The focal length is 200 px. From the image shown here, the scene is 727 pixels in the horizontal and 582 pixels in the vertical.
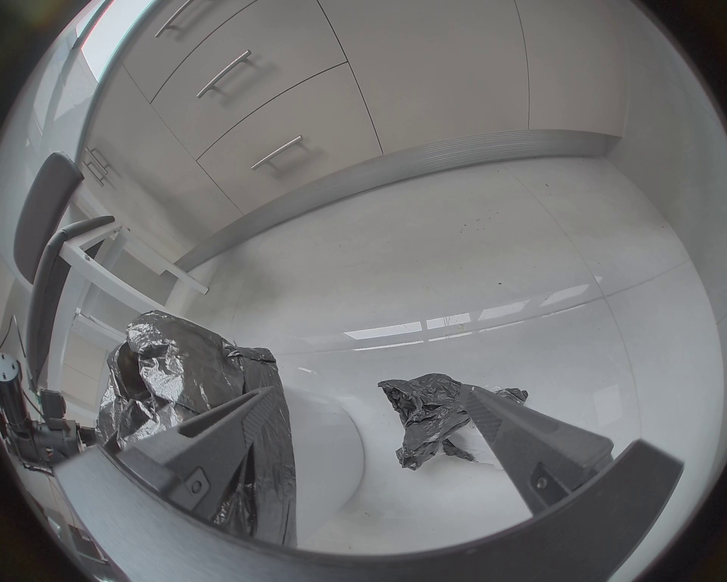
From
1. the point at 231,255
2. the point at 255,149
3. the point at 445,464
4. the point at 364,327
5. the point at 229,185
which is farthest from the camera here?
the point at 231,255

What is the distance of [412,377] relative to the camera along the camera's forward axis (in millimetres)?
257

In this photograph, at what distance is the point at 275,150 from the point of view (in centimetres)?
36.7

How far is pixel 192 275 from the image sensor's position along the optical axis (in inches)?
30.63

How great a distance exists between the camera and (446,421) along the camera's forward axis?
134mm

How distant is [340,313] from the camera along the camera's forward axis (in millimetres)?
356

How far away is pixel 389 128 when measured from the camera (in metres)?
0.351

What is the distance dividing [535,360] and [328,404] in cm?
30.8

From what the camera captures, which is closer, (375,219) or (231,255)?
(375,219)

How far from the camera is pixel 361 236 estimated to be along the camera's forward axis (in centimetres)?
44.4

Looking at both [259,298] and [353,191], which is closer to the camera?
[259,298]

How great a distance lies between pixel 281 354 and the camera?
353mm

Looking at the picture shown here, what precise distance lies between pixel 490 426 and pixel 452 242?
1.124 ft

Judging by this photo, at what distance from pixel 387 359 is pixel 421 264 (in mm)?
177

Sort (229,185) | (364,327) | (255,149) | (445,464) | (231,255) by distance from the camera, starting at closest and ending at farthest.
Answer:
1. (445,464)
2. (364,327)
3. (255,149)
4. (229,185)
5. (231,255)

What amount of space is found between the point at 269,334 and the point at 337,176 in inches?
16.71

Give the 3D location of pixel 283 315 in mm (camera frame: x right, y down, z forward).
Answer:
(-174, 53, 406)

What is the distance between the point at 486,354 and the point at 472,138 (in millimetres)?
481

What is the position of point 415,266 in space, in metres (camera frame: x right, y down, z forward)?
(0.096, -0.044, 0.349)

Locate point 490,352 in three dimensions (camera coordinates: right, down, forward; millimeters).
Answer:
(174, 85, 235)

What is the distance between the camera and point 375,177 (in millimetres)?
503

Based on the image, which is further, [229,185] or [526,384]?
[229,185]

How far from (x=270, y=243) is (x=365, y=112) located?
1.521ft
